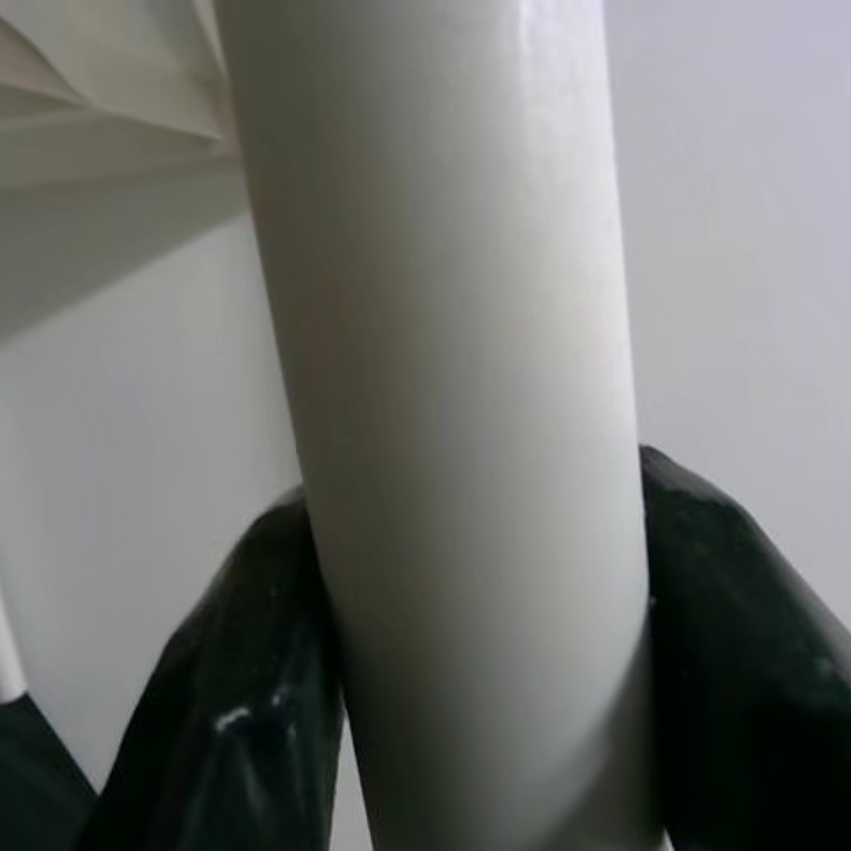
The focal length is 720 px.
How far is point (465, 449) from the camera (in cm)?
6.1
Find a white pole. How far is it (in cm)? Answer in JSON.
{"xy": [428, 140], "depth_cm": 5.7}
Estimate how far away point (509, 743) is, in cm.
6.5
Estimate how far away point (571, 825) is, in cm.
6.7
